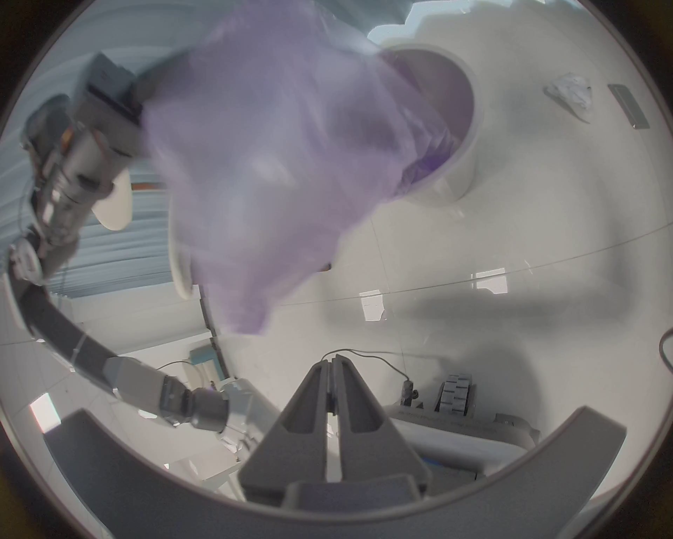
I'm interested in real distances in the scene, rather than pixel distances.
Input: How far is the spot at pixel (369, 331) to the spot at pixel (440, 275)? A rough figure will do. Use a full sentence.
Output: In the real scene, the spot at pixel (369, 331) and the spot at pixel (440, 275) are separated by 26cm, point to point.
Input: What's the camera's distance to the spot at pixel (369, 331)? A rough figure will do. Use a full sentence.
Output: From where the picture was taken, the spot at pixel (369, 331) is about 51cm away.
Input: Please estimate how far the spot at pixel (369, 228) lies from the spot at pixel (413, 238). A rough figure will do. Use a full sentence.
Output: The segment joining the spot at pixel (369, 228) and the spot at pixel (413, 238) has a length of 12cm.
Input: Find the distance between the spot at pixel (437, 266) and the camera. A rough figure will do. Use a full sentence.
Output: From where the picture was taken, the spot at pixel (437, 266) is about 37cm away.
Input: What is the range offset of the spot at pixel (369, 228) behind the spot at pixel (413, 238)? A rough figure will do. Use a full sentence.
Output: Relative to the camera, the spot at pixel (369, 228) is deeper than the spot at pixel (413, 238) by 7cm.
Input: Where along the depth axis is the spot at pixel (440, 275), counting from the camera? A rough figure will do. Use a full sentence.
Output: The spot at pixel (440, 275) lies at roughly 36cm from the camera.
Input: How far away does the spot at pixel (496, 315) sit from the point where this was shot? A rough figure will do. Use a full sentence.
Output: The camera sees the spot at pixel (496, 315) at a depth of 29cm.
